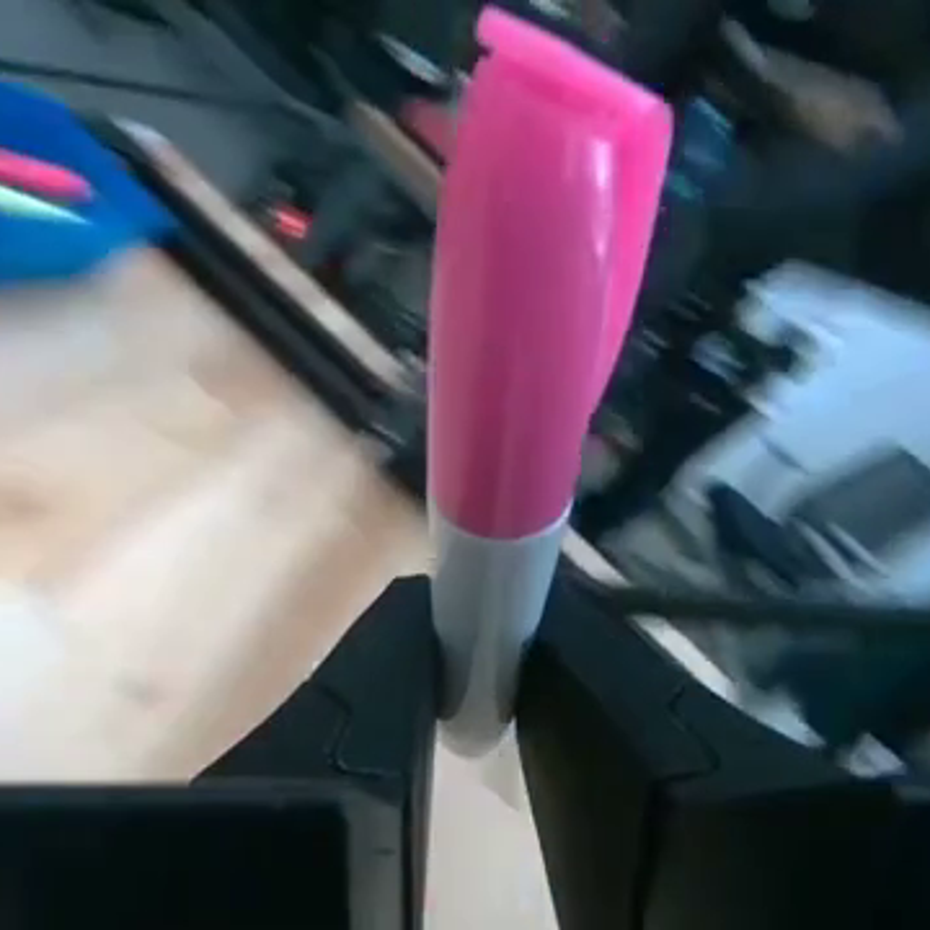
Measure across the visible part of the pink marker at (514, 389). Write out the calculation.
Actual size ≈ 1.4 cm
Edges: (426, 370), (595, 407)
Size in the image = √((595 - 426)² + (407 - 370)²) = 173 px
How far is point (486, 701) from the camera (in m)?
0.091
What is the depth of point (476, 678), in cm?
8.9
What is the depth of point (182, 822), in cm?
3.5
